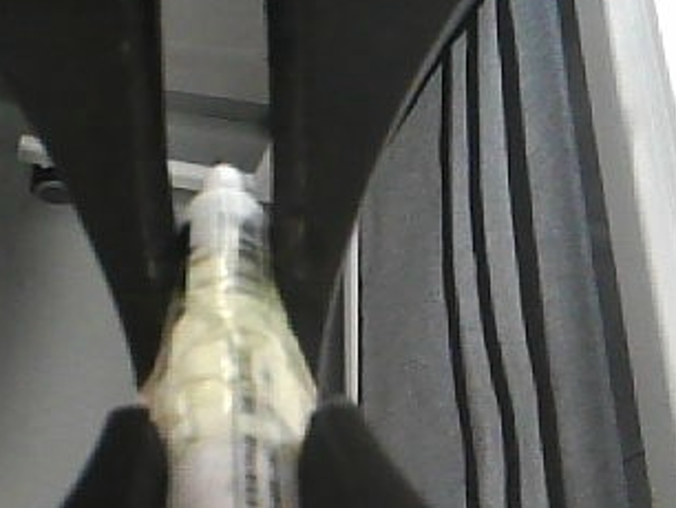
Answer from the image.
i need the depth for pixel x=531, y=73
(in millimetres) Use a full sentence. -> Relative to the camera, pixel x=531, y=73 sits at a depth of 562 mm.
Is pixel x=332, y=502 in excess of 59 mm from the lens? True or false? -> True
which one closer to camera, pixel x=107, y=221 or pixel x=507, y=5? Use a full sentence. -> Comparing pixel x=107, y=221 with pixel x=507, y=5, the nearer to the camera is pixel x=107, y=221.
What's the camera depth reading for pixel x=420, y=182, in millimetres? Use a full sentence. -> The camera sees pixel x=420, y=182 at a depth of 691 mm.
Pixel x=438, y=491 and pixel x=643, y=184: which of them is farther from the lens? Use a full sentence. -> In terms of distance to the camera, between pixel x=438, y=491 and pixel x=643, y=184 the larger belongs to pixel x=438, y=491.
